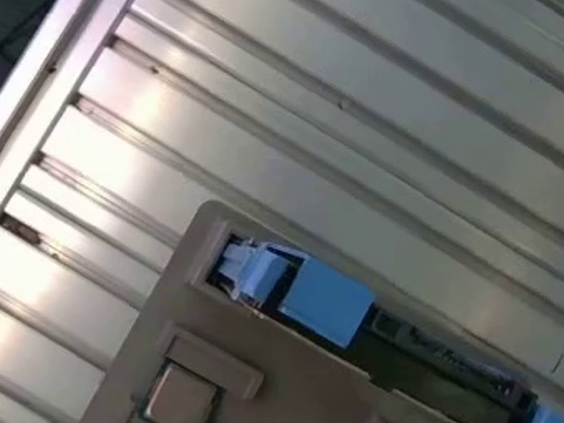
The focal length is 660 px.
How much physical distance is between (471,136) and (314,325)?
226mm

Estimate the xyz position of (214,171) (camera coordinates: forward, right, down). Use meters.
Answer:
(0.378, -0.039, -0.023)

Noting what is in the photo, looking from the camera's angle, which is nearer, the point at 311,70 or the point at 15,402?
the point at 15,402

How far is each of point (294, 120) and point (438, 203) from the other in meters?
0.097

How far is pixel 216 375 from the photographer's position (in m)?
0.357

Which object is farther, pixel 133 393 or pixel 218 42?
pixel 218 42

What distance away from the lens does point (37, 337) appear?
35.5 centimetres

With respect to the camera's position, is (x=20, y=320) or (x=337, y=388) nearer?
(x=20, y=320)

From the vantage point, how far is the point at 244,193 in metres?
0.380

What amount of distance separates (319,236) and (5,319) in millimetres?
185

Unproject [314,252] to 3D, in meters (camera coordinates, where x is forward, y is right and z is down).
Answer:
(0.386, 0.018, 0.024)

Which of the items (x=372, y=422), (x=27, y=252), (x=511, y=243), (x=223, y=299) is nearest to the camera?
(x=223, y=299)

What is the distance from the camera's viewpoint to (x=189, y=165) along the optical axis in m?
0.376

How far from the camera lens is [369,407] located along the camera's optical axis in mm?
381

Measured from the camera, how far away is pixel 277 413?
14.59 inches

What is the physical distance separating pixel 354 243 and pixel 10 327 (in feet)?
0.662

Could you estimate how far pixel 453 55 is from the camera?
405mm

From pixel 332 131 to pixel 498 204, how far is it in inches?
4.20

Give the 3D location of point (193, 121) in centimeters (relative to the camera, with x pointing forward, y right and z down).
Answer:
(37.6, -5.1, -5.2)

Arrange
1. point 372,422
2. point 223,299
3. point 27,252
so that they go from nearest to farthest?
point 223,299, point 27,252, point 372,422

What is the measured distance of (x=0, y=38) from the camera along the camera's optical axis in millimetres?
1147

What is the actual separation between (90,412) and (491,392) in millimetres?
216

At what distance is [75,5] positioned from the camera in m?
0.364
